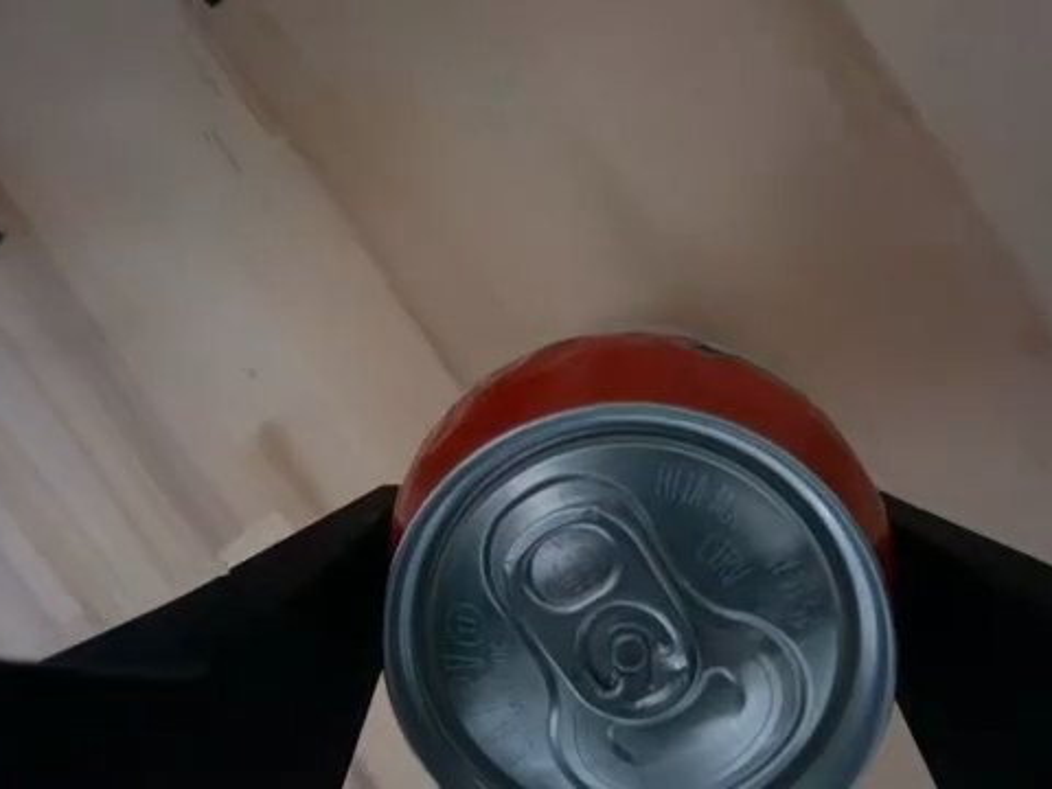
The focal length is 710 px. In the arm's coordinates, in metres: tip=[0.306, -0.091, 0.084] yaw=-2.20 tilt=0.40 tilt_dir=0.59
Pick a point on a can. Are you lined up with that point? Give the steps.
Can: at (641, 616)
Where the gripper would land: (631, 524)
Error right in the picture: about 0.009 m
Error up in the picture: about 0.001 m
Picture right, in the arm's axes = (cos(yaw), sin(yaw)) = (cos(-2.20), sin(-2.20)) = (-0.589, -0.808)
Picture up, in the arm's axes = (-sin(yaw), cos(yaw)) = (0.808, -0.589)
Move = error right * picture right + error up * picture up = 0.009 * (-0.589, -0.808) + 0.001 * (0.808, -0.589) = (-0.004, -0.008) m
Goal = tip + move = (0.306, -0.091) + (-0.004, -0.008) = (0.302, -0.099) m
Distance to move = sqrt((-0.004)^2 + (-0.008)^2) = 0.009 m
Lined up (within 0.02 m)? 0.009 < 0.02, so yes
